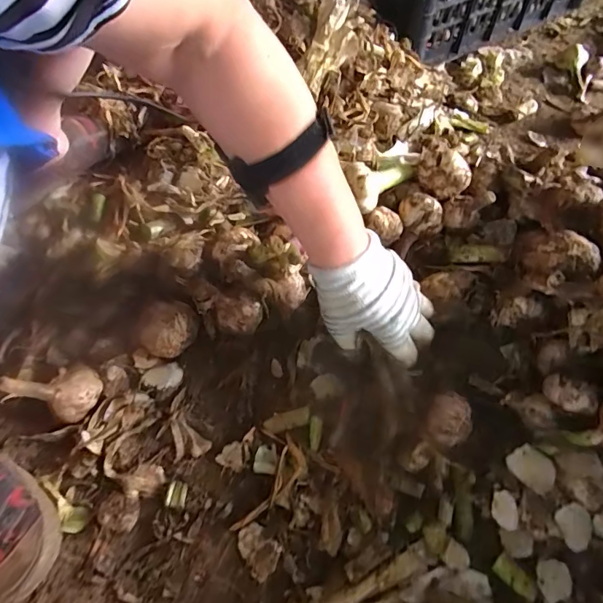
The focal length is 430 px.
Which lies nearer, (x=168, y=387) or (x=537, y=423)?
(x=537, y=423)

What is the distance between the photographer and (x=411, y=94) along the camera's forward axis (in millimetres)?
531

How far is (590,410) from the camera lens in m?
0.368

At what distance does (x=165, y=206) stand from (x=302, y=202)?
22.7 centimetres

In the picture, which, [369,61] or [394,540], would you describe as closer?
[394,540]

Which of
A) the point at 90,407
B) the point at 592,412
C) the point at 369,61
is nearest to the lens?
the point at 592,412

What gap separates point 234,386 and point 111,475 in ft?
0.400

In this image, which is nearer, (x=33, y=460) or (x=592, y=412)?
(x=592, y=412)

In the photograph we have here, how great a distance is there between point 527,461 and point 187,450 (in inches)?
11.63

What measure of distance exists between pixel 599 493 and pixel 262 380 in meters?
0.293

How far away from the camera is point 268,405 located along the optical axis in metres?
0.435

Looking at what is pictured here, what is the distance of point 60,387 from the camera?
0.409m

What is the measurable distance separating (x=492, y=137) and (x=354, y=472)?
46.9 cm

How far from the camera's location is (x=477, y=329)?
456 millimetres

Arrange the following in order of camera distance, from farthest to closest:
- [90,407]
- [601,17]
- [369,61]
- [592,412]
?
[601,17] > [369,61] > [90,407] > [592,412]

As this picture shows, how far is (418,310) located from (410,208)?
149 millimetres

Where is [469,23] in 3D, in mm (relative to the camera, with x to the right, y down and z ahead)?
(262, -433, 590)

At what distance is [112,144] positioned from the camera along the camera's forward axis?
0.529m

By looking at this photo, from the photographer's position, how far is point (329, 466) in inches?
15.55

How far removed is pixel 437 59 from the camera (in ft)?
2.023

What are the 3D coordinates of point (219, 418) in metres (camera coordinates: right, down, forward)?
(-0.074, 0.102, 0.433)

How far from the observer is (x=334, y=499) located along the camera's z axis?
0.384 metres

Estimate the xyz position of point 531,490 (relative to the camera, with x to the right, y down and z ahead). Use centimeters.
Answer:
(18.9, 14.9, 37.3)
